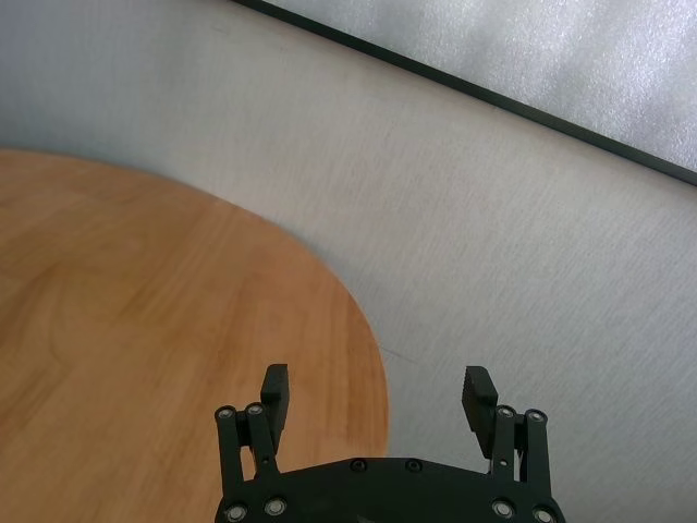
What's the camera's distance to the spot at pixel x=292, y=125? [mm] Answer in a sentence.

The distance between the lens and the spot at pixel x=292, y=125 is 535 mm.

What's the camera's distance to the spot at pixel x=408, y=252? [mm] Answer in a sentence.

The distance between the lens and the spot at pixel x=408, y=252 is 562 mm.

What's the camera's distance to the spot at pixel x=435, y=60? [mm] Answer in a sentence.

The distance between the lens and the spot at pixel x=435, y=60 is 445 mm.

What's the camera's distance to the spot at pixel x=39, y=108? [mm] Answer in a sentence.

The distance between the lens and the spot at pixel x=39, y=108 is 618 mm.

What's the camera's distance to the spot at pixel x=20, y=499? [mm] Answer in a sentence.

The distance between the lens and the spot at pixel x=20, y=499 is 218 mm.

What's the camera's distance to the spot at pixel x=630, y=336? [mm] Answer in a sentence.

The distance between the lens and the spot at pixel x=630, y=336 is 530 mm.

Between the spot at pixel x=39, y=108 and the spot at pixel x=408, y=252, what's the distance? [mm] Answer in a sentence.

A straight line from the spot at pixel x=39, y=108 to the spot at pixel x=408, y=252 would be 571 mm long.

